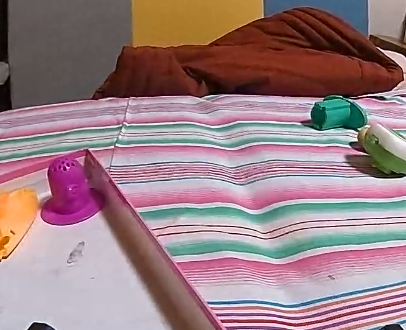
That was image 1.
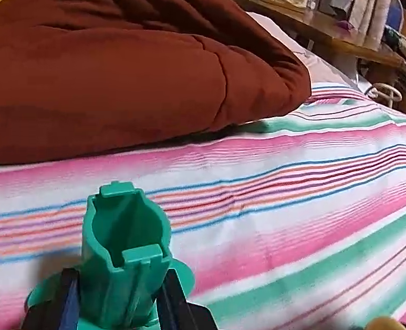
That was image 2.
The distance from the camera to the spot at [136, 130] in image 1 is 44.7 cm.
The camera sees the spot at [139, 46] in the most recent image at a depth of 22.1 cm.
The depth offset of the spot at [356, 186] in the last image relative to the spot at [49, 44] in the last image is 5.4 cm.
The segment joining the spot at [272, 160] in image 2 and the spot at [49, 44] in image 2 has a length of 19.5 cm.
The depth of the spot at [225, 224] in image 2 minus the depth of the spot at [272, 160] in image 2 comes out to -6.6 cm.
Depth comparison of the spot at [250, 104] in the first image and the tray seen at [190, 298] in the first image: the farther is the spot at [250, 104] in the first image.
